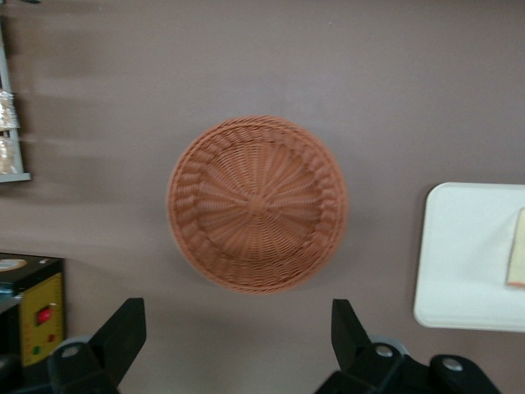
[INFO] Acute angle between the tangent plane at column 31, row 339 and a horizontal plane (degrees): 89
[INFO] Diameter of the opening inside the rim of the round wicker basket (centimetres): 27.3
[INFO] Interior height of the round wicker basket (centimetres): 4.9
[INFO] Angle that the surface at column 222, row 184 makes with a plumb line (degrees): 89
